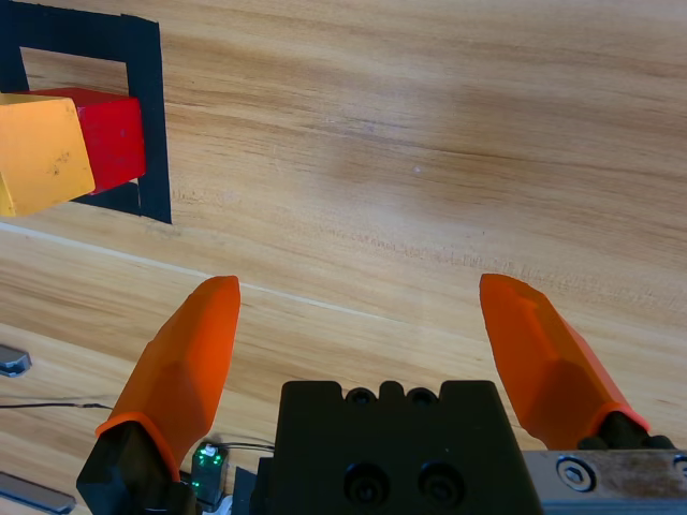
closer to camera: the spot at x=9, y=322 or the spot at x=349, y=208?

the spot at x=349, y=208

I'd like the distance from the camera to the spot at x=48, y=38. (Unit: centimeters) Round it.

approx. 21 cm

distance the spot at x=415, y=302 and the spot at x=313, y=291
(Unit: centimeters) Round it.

approx. 6 cm

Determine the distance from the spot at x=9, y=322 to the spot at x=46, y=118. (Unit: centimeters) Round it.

approx. 23 cm

